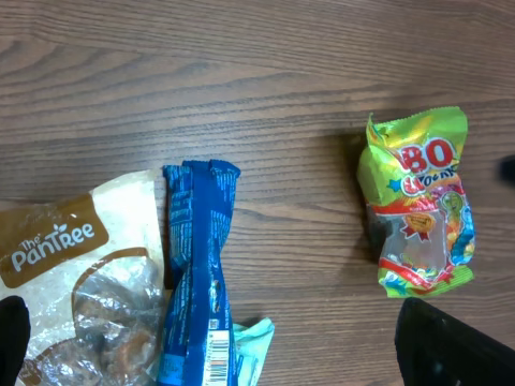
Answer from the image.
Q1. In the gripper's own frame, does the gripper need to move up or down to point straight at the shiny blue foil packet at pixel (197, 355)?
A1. To aim directly at the shiny blue foil packet at pixel (197, 355), the end effector must shift, in its own frame, down.

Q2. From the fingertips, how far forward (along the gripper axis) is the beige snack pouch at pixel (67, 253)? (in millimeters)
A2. 116 mm more.

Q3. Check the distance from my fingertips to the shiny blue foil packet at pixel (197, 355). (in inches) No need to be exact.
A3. The gap is 6 in.

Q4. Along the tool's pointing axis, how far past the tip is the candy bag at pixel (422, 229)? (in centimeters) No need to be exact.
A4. Around 17 cm to go.

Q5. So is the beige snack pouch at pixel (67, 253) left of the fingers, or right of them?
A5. It's left for the beige snack pouch at pixel (67, 253).

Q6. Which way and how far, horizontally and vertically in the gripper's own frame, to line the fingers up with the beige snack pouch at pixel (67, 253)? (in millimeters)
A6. Aligning the claw with the beige snack pouch at pixel (67, 253) in gripper coordinates takes 92 mm left and 63 mm down.

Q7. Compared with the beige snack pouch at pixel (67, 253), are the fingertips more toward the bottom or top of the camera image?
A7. The fingertips are closer to the bottom edge than the beige snack pouch at pixel (67, 253).

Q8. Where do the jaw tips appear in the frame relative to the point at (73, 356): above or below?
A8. In the frame, the jaw tips are above the point at (73, 356).

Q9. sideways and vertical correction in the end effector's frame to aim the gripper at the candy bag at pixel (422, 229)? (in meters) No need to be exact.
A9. The in-plane displacement from the gripper axis to the candy bag at pixel (422, 229) amounts to 0.18 m right and 0.08 m down.

